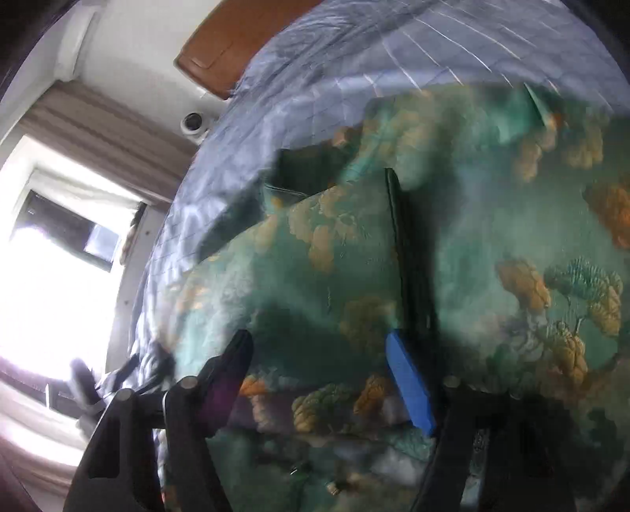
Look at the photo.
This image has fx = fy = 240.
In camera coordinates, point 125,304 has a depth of 1.43 m.
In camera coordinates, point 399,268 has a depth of 0.10 m.
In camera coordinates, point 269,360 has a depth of 0.13 m.
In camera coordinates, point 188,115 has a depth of 1.43 m.
